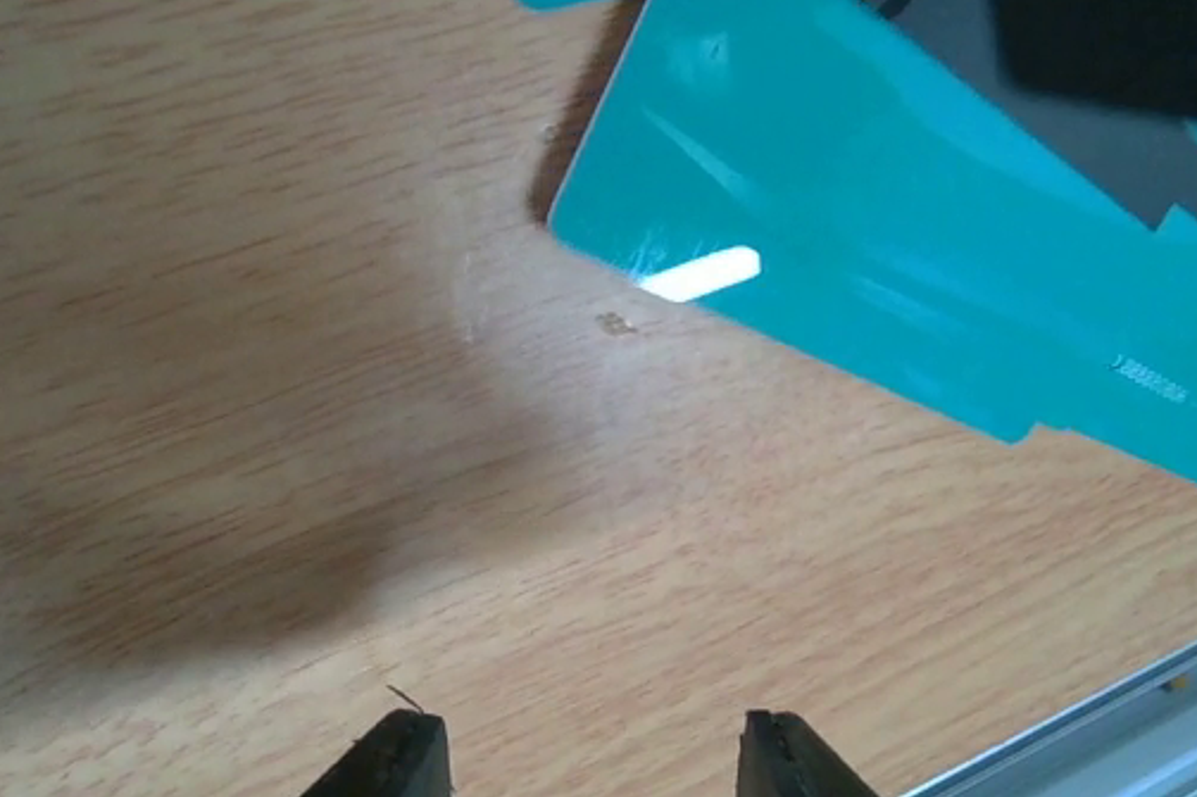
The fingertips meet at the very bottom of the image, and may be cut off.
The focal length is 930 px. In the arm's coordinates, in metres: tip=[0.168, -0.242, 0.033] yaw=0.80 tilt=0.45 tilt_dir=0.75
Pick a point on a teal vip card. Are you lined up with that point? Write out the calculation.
Teal vip card: at (810, 160)
Spot straight below the gripper: (504, 614)
Error right in the image ≈ 0.038 m
Error up in the image ≈ 0.053 m
Image right, in the arm's axes = (cos(yaw), sin(yaw)) = (cos(0.80), sin(0.80)) = (0.697, 0.717)
Image up, in the arm's axes = (-sin(yaw), cos(yaw)) = (-0.717, 0.697)
Move = error right · image right + error up · image up = 0.038 · (0.697, 0.717) + 0.053 · (-0.717, 0.697) = (-0.012, 0.064) m
New position = tip + move = (0.168, -0.242) + (-0.012, 0.064) = (0.156, -0.178) m
Distance to move = √((-0.012)² + 0.064²) = 0.065 m
Lined up (within 0.02 m)? 0.065 ≥ 0.02, so no
